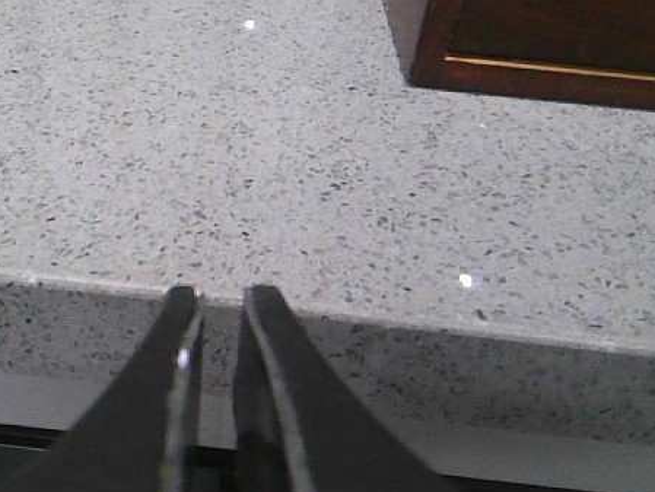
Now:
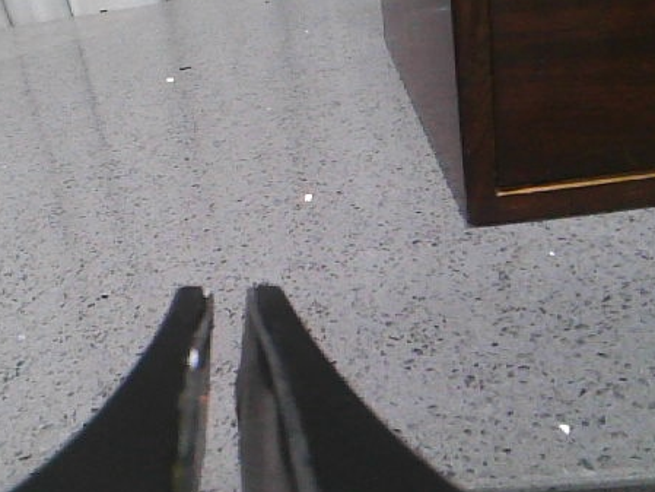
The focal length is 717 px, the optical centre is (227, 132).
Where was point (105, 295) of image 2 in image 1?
[15, 70]
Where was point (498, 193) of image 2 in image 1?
[446, 57]
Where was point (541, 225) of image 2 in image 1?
[477, 98]
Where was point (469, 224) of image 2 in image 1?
[407, 83]
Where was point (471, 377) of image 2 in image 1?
[384, 219]
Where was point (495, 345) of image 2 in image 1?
[412, 195]
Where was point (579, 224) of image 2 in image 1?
[514, 105]
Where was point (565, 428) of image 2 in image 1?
[466, 280]
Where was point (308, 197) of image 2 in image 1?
[250, 24]
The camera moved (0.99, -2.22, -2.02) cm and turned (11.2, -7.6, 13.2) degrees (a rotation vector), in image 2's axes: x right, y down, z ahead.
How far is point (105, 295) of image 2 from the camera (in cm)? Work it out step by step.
In image 1: (15, 70)
Lens distortion: small
Corrected for the turn = (15, 70) rotated by (-11.2, 7.6, -13.2) degrees = (121, 248)
Disparity in y = 248 - 295 = -47 px
Pixels from centre = 248 - 132 = 116 px
Depth = (focal length × move down - pixels from centre × move ahead) / disparity = (717 × (-2.22) - 116 × (-2.02)) / (-47) = (-1591.74 - (-234.32)) / (-47) = -1357.42 / (-47) = 28.9 cm
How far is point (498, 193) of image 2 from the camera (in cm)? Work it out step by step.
In image 1: (446, 57)
Lens distortion: small
Corrected for the turn = (446, 57) rotated by (-11.2, 7.6, -13.2) degrees = (544, 135)
Disparity in y = 135 - 193 = -58 px
Pixels from centre = 135 - 132 = 3 px
Depth = (focal length × move down - pixels from centre × move ahead) / disparity = (717 × (-2.22) - 3 × (-2.02)) / (-58) = (-1591.74 - (-6.06)) / (-58) = -1585.68 / (-58) = 27.3 cm
